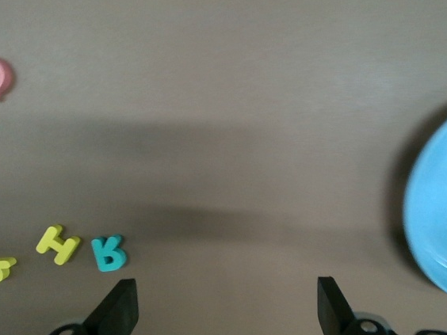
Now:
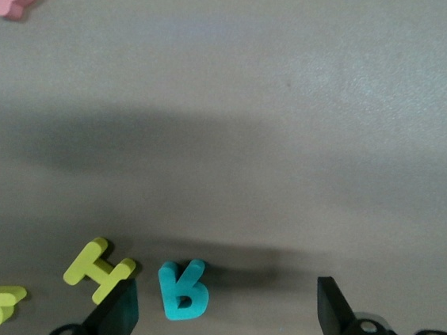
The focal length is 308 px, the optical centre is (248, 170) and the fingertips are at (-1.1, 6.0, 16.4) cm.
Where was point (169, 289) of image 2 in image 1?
[99, 252]
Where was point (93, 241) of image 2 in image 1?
[52, 226]
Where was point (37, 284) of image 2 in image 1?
[21, 254]
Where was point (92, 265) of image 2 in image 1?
[52, 241]
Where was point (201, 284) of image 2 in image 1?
[118, 249]
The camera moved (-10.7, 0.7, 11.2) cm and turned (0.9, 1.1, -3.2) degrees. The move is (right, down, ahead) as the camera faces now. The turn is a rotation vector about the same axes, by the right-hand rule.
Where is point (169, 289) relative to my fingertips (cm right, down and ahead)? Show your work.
In image 1: (99, 252)
Lens distortion: small
With the camera's turn undone = (99, 252) rotated by (-0.9, -1.1, 3.2) degrees = (86, 249)
Parallax in x = 86 − 169 = -83 px
Pixels from centre = 86 − 248 = -162 px
Depth = (focal length × move right − pixels from centre × move ahead) / parallax = (308 × (-10.7) − (-162) × 11.2) / (-83) = (-3295.6 − (-1814.4)) / (-83) = -1481.2 / (-83) = 17.8 cm
Right of the camera = (x − centre x) × depth / focal length = (169 − 248) × 17.8 / 308 = -4.6 cm
Down from the camera = (y − centre y) × depth / focal length = (289 − 170) × 17.8 / 308 = 6.9 cm
From the fingertips = (right, down, depth) − fingertips = (-4.6, 6.9, 17.8) − (-1.1, 6.0, 16.4) = (-3.5, 0.9, 1.4) cm
Would the fingertips close on that exact spot? no
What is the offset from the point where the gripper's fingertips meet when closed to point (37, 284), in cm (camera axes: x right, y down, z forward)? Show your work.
In image 1: (21, 254)
Lens distortion: small
With the camera's turn undone = (21, 254) rotated by (-0.9, -1.1, 3.2) degrees = (6, 247)
Parallax in y = 247 − 284 = -37 px
Pixels from centre = 247 − 170 = 77 px
Depth = (focal length × move down − pixels from centre × move ahead) / parallax = (308 × 0.7 − 77 × 11.2) / (-37) = (215.6 − 862.4) / (-37) = -646.8 / (-37) = 17.5 cm
Right of the camera ≈ -12.1 cm
Down from the camera ≈ 6.6 cm
From the fingertips = (right, down, depth) − fingertips = (-12.1, 6.6, 17.5) − (-1.1, 6.0, 16.4) = (-11.0, 0.6, 1.1) cm
Would the fingertips close on that exact spot? no
